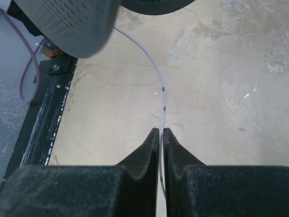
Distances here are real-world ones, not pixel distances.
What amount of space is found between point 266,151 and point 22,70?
2.069 ft

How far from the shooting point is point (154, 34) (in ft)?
1.356

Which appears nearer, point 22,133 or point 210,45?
point 210,45

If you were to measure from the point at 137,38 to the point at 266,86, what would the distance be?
27.9 cm

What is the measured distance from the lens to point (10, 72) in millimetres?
606

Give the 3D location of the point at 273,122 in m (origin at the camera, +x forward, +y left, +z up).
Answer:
(0.253, -0.177, -0.019)

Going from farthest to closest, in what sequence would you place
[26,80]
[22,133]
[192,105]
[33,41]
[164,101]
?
[33,41] → [26,80] → [22,133] → [164,101] → [192,105]

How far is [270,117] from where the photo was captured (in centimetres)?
25.7

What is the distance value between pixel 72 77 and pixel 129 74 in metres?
0.159

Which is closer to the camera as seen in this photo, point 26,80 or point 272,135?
point 272,135

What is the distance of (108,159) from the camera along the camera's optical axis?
13.93 inches

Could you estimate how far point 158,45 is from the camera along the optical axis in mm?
397

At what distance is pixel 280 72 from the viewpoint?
271 millimetres

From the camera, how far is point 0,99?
1.881ft

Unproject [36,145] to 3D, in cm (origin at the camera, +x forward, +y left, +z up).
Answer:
(44.6, 23.4, -8.1)

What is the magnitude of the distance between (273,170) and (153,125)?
1.003 feet

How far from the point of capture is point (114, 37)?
46.8 cm
